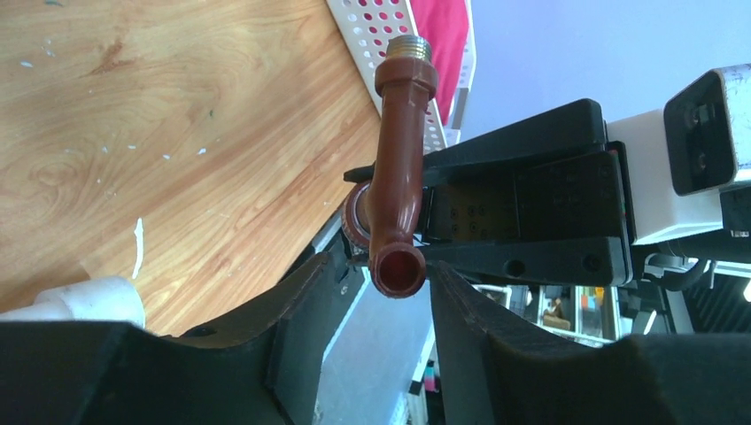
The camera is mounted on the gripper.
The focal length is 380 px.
If the brown tap slides right in the image, does the sideways gap between it and the white fitting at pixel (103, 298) get smaller? -> no
Would a small pan to the right move the white fitting closer to the edge of the picture? -> yes
Which has less clearance from the photo's bottom edge, the white fitting or the brown tap? -> the white fitting
Reading the picture as a north-up map, is the brown tap further north than the white fitting? -> yes
